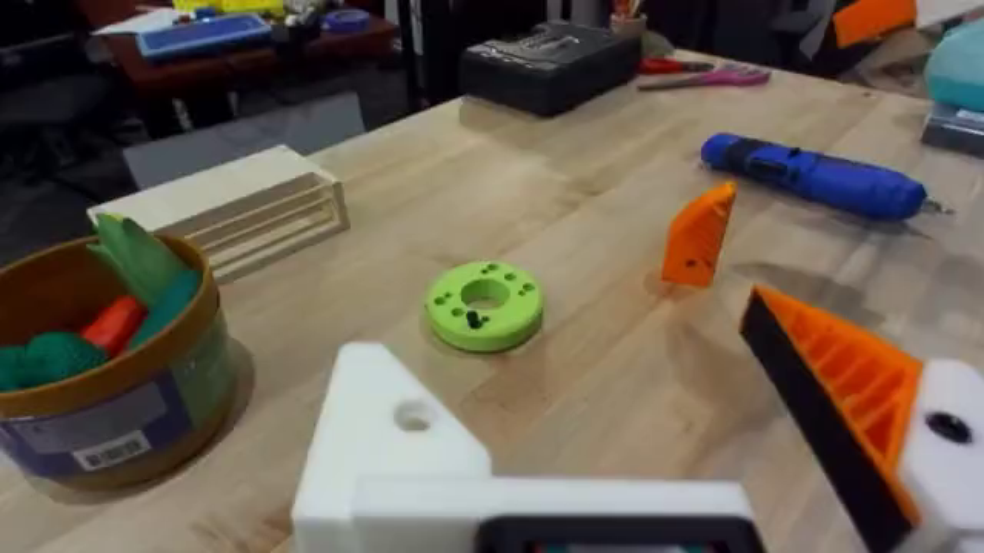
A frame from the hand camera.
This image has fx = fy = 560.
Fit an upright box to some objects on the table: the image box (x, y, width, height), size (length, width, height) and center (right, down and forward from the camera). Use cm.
- green round disc: [424, 261, 119, 91], [8.5, 8.2, 2.8], [-0.6, 2.3, 42.4] cm

